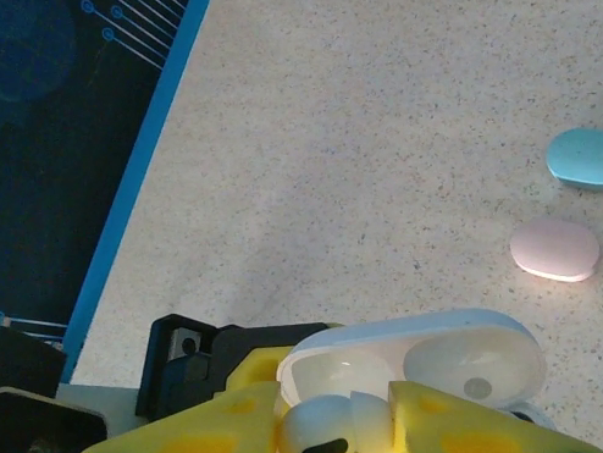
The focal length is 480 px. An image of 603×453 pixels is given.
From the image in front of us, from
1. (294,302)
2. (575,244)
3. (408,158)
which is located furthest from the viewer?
(294,302)

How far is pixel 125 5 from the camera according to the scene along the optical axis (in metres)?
0.73

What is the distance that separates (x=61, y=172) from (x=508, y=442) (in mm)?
746

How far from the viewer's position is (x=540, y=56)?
397 mm

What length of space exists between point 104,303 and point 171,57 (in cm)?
39.9

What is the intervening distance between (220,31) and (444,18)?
0.36 metres

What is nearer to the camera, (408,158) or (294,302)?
(408,158)

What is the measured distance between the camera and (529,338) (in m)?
0.09

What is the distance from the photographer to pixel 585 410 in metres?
0.31

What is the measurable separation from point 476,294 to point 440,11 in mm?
292

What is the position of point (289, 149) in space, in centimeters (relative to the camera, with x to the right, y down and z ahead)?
(-1.2, -8.8, 54.8)

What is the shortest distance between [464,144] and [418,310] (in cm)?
15.3

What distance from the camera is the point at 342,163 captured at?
49.5cm

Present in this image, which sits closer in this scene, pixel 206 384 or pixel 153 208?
pixel 206 384

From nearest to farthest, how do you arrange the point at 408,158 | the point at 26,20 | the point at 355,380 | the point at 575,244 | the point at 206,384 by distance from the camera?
the point at 355,380 → the point at 206,384 → the point at 575,244 → the point at 408,158 → the point at 26,20

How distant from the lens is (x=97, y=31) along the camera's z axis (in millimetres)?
709

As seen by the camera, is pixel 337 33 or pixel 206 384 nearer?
pixel 206 384

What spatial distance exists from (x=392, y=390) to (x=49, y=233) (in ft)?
2.38

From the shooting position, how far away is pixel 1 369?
11.2 cm

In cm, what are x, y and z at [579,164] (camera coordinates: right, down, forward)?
(20.0, -4.5, 33.1)

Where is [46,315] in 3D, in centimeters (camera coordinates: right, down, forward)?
(-37.3, 13.1, 71.8)

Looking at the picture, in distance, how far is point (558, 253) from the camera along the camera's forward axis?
0.32 m

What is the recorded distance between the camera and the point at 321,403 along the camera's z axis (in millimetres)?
84
